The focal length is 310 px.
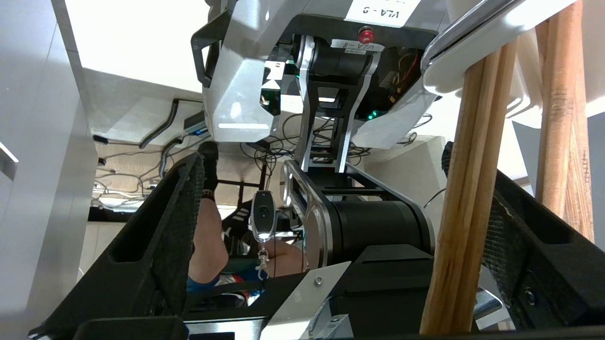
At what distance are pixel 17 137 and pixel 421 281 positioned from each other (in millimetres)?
673

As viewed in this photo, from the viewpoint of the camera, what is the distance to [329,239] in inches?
16.59

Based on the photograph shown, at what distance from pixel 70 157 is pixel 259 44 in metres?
0.713

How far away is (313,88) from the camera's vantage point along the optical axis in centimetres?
67.1

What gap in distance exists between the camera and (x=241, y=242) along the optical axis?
1700 millimetres

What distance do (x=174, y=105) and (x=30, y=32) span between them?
56.9 cm

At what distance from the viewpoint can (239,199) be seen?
1879 mm

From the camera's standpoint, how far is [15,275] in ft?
1.882

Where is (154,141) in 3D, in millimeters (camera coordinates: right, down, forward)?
(-652, -142, 1380)

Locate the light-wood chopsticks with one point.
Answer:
[465, 198]

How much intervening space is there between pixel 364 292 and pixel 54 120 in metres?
0.766

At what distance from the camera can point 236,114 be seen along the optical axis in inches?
28.44

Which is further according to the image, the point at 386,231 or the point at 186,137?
the point at 186,137

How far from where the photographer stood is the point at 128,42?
32.31 inches

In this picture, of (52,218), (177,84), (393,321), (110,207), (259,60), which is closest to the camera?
(393,321)

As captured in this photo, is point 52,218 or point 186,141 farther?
point 186,141

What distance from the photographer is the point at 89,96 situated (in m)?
1.034

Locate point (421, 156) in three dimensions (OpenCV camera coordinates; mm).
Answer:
(595, -86, 1503)
